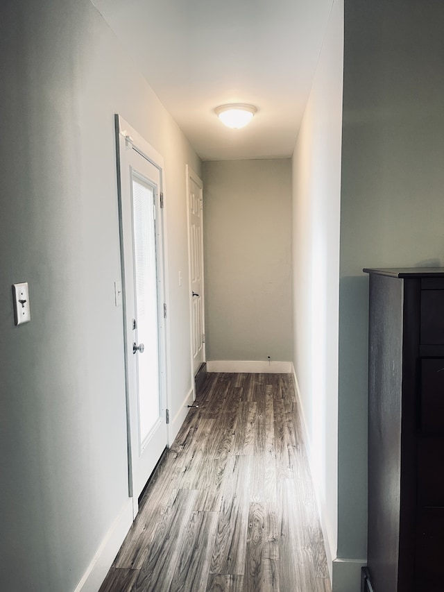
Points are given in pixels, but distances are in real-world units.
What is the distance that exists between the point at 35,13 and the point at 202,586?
2196 millimetres

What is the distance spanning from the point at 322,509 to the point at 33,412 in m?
1.56

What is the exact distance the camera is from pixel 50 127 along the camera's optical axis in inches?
59.8

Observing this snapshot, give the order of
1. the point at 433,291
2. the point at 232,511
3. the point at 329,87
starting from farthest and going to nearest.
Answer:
the point at 232,511, the point at 329,87, the point at 433,291

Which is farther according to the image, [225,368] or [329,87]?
[225,368]

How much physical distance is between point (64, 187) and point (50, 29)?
0.52 metres

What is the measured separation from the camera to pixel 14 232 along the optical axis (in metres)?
1.29

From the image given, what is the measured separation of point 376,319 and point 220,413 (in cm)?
254

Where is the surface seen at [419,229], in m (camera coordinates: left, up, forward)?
(-0.75, 0.25, 1.70)

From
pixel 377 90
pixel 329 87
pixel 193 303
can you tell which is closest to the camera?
pixel 377 90

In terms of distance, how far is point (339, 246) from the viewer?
1.75m

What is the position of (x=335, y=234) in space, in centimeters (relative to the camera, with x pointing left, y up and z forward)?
(-47, 25, 186)

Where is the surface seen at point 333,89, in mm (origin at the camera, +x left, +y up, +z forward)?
(-479, 886, 1932)

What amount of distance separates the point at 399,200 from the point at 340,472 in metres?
1.08

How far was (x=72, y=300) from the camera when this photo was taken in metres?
1.68

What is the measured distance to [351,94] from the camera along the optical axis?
1.68m

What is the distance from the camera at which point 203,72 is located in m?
2.55

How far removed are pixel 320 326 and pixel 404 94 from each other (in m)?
1.16

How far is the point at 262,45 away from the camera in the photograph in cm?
223

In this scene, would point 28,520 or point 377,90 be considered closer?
point 28,520

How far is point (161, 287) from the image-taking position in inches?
121

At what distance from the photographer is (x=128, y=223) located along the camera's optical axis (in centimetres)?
231

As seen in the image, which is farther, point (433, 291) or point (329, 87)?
point (329, 87)
